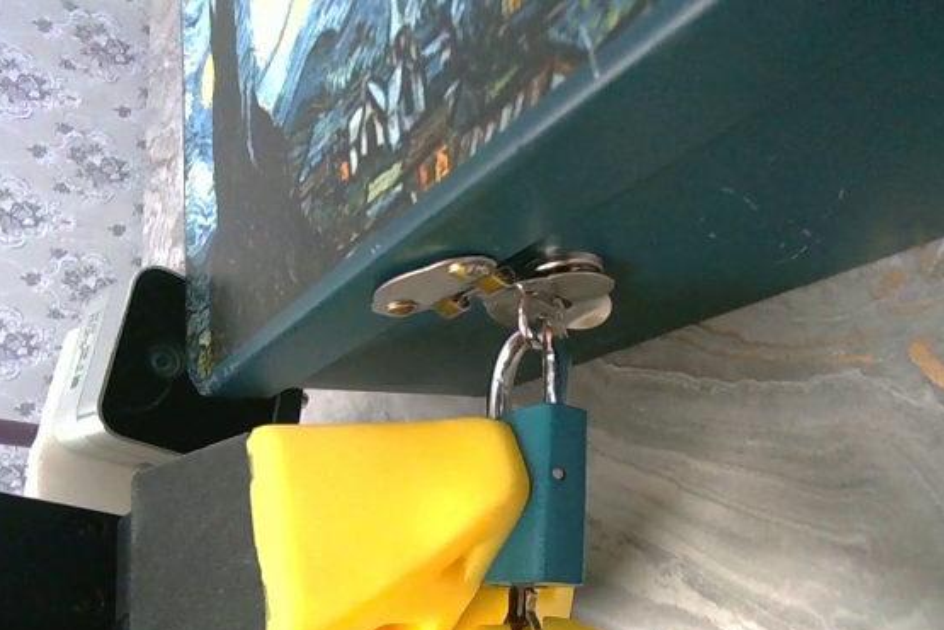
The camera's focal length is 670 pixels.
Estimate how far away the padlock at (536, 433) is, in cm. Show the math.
Physical size ≈ 3.8 cm
Endpoints: (534, 584), (539, 328)
Apparent size = √((539 − 534)² + (584 − 328)²) = 256 px
Distance = focal length × physical size ÷ apparent size = 670 × 3.8 ÷ 256 = 9.9 cm
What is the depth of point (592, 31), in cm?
6.0
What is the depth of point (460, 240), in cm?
8.4
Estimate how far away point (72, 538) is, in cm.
12.0
